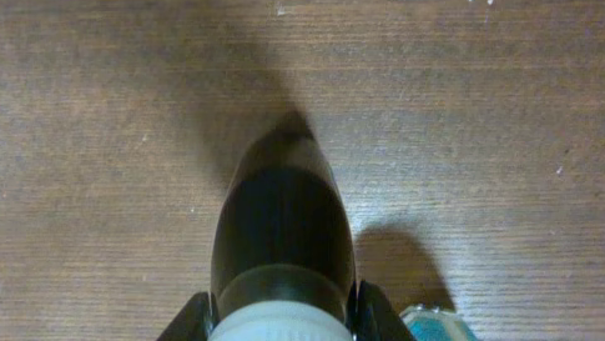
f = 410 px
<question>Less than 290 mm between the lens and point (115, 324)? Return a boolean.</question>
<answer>true</answer>
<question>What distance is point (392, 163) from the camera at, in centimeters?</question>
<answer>~16.3 cm</answer>
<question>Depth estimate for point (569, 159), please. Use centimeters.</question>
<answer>~17.1 cm</answer>
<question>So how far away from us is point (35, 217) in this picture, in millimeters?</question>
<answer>~154 mm</answer>
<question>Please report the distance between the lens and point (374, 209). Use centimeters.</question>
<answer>~16.8 cm</answer>
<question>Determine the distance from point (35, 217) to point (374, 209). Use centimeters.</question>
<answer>~13.8 cm</answer>
